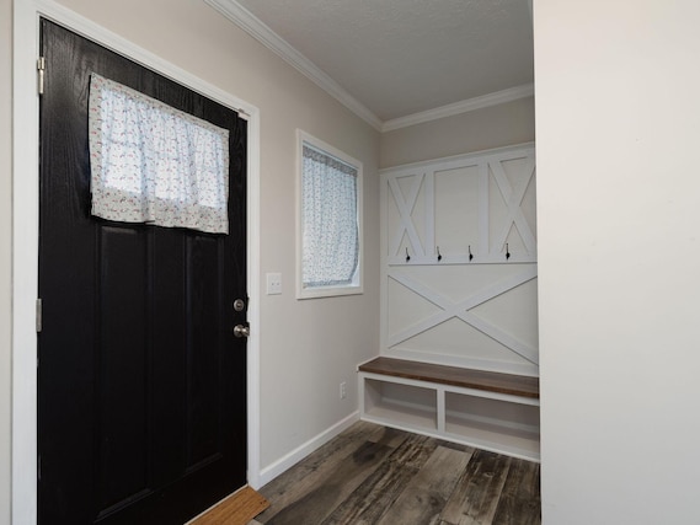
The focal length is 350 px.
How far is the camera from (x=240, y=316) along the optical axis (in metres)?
1.88

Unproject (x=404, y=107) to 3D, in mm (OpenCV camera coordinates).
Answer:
(464, -1339, 3042)

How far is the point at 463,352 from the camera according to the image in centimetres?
294

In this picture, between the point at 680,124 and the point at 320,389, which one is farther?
the point at 320,389

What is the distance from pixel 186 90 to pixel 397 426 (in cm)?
268

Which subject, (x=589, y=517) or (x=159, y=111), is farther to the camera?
(x=159, y=111)

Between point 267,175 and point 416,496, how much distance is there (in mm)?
2002

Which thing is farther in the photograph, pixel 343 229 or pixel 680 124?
pixel 343 229

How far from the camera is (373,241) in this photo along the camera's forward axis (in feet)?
10.6

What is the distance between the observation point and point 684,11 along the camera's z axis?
111cm

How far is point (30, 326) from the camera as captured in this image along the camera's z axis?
3.71 ft

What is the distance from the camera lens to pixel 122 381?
54.6 inches

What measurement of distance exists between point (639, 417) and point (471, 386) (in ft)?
4.62

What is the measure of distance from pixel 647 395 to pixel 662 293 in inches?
12.9

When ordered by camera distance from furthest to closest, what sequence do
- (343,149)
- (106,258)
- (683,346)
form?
(343,149), (106,258), (683,346)

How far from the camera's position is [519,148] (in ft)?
9.09

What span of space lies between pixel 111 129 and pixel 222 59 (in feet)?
2.47

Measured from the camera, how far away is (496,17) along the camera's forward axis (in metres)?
1.98

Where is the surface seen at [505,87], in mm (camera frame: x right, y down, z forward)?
(1198, -1354, 2751)

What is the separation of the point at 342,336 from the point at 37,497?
6.18 ft

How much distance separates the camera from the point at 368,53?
228 centimetres

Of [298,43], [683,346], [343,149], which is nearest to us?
[683,346]

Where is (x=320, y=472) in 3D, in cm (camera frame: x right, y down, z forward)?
(-18, 129, 214)
